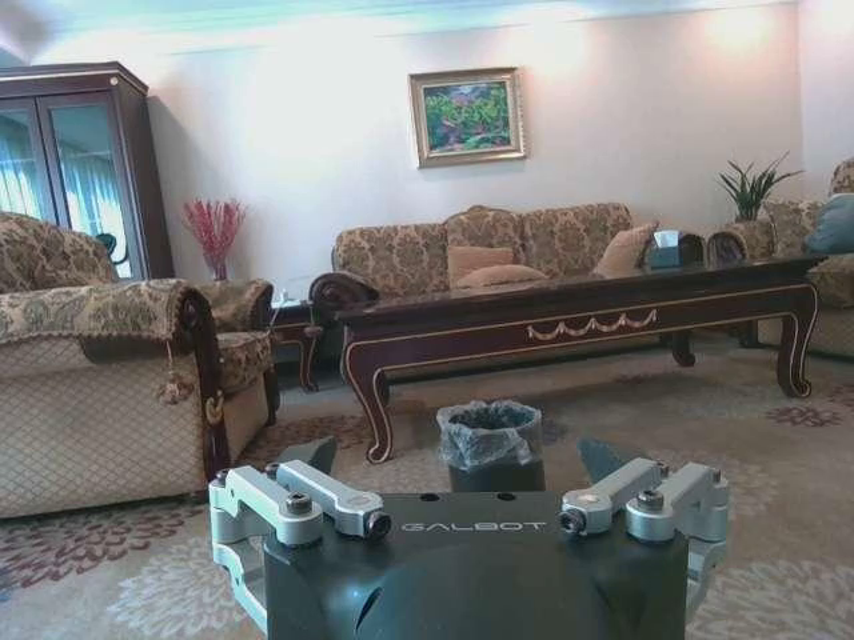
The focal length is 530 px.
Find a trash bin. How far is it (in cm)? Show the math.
Position in the image: (490, 447)
Edge pixels: (439, 449), (541, 444)
Size in the image = sqrt((541 - 439)**2 + (449 - 444)**2) = 102 px
Actual size ~ 21.7 cm
Distance = focal length * actual size / size in the image = 530 * 21.7 / 102 = 112.8 cm
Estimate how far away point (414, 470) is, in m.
1.658
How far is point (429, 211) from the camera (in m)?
3.840
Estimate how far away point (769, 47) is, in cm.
398.6
